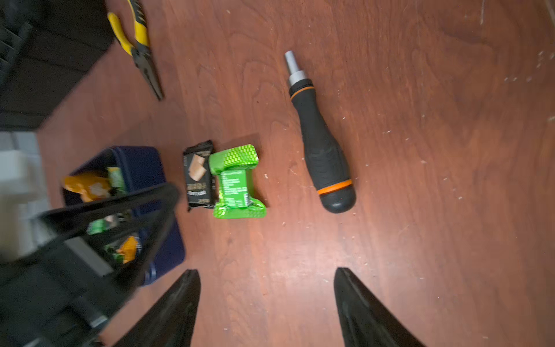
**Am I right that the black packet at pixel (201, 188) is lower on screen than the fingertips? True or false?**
False

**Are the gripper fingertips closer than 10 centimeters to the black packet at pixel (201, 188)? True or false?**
False

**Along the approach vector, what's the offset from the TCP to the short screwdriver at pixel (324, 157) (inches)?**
Around 3.8 inches

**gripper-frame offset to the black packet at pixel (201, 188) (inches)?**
3.7 inches to the left, then 1.8 inches down, then 6.3 inches forward

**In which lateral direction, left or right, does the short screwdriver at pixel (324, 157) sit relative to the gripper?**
Right

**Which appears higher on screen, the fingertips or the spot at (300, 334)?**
The fingertips

